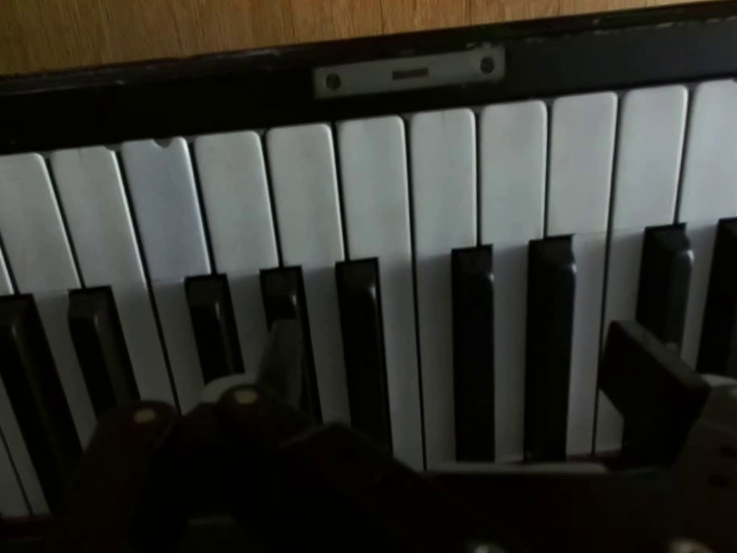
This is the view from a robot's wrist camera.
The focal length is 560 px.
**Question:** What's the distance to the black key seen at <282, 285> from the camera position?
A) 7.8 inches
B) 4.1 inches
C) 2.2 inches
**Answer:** A) 7.8 inches

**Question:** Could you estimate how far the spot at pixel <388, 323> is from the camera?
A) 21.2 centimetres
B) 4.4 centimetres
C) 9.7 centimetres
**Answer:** A) 21.2 centimetres

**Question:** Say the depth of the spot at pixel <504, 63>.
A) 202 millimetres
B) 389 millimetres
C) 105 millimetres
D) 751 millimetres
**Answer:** A) 202 millimetres

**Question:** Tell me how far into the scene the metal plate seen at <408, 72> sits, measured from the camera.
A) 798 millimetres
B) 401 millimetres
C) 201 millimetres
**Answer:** C) 201 millimetres

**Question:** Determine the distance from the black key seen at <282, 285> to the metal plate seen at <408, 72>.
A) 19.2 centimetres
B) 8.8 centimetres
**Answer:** B) 8.8 centimetres

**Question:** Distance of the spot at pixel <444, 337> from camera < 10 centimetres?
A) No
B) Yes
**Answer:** A) No

